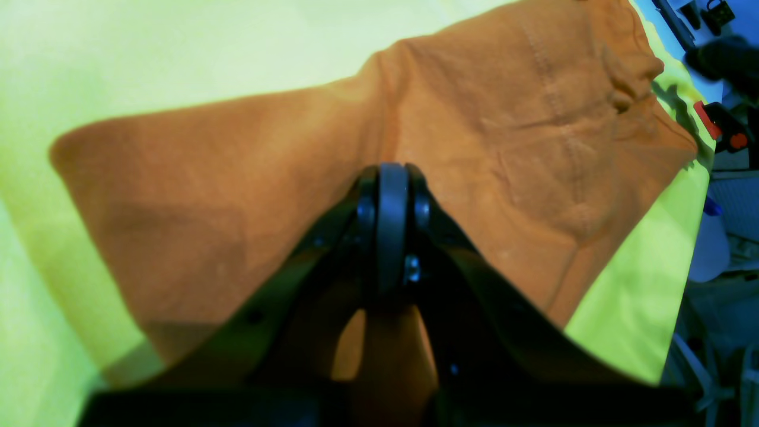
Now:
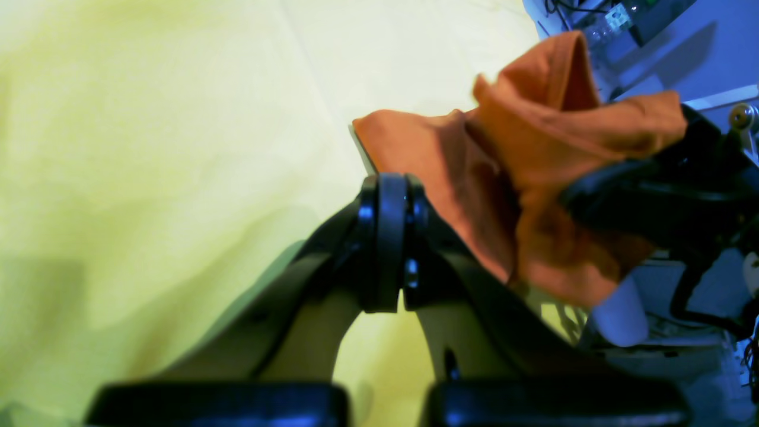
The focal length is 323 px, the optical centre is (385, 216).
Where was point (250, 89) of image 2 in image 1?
out of view
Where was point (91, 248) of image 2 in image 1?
out of view
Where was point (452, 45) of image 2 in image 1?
out of view
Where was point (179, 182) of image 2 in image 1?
out of view
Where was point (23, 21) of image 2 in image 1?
out of view
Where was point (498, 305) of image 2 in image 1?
on the gripper
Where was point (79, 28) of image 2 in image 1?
out of view
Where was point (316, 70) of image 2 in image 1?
out of view
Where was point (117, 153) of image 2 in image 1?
out of view
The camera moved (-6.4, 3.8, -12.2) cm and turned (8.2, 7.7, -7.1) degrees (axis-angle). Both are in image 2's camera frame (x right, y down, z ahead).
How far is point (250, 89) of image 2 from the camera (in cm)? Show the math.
In image 1: out of view, so can't triangulate
Depth ≈ 15.3 cm
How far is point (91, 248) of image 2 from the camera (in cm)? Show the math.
In image 1: out of view, so can't triangulate
Depth ≈ 9.7 cm
